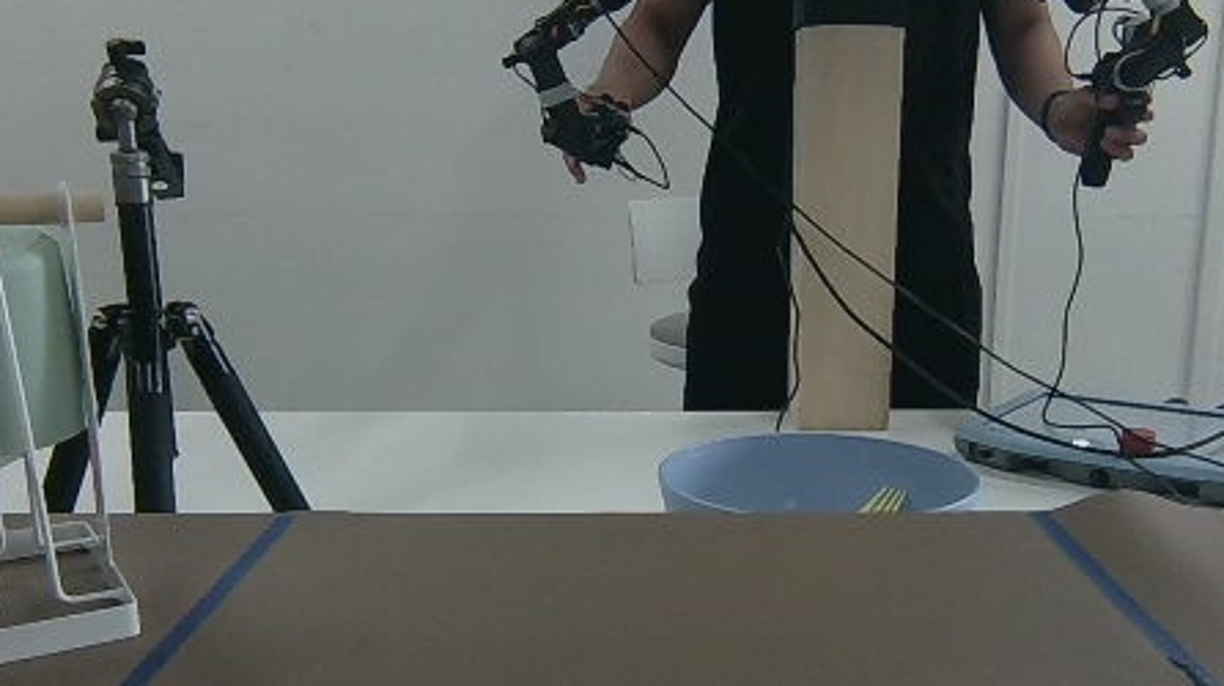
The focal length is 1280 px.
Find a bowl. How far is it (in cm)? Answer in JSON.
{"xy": [778, 470], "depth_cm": 85.7}
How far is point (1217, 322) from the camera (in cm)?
263.1
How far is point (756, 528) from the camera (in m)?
0.652
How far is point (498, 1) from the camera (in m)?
2.361
